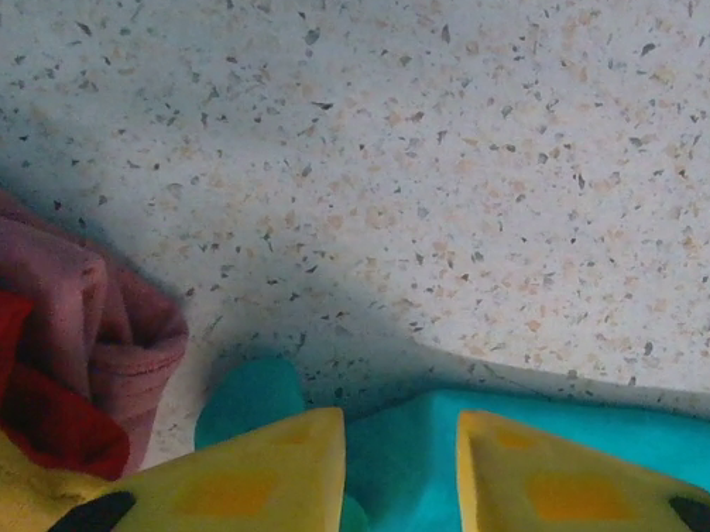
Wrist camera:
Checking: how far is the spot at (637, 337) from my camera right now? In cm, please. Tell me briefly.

Roughly 17.0 cm from the viewpoint.

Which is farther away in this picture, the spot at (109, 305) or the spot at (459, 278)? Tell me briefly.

The spot at (459, 278), by depth.

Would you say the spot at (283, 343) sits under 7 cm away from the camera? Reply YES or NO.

NO

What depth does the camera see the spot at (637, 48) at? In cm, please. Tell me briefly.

Looks like 14.4 cm.

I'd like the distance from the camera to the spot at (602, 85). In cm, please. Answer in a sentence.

It's 14.5 cm away.

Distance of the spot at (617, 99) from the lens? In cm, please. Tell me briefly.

14.7 cm, roughly.

